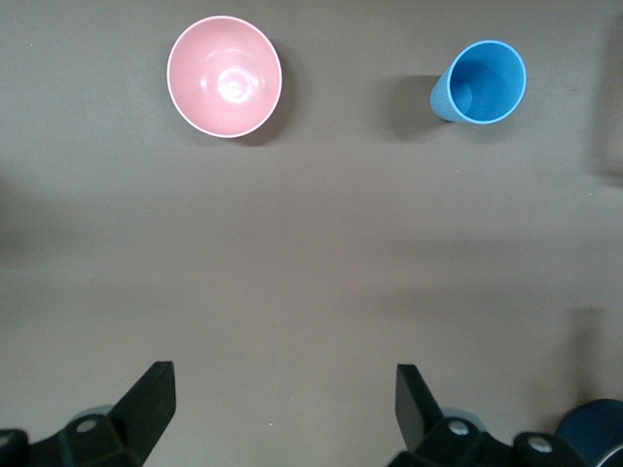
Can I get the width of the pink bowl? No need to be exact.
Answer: 0.14 meters.
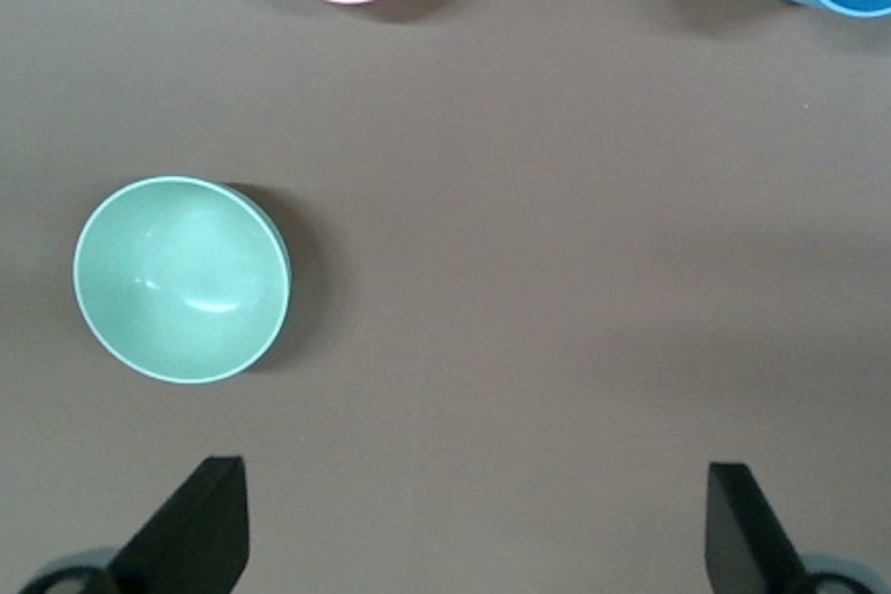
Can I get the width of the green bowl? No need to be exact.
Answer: 0.13 meters.
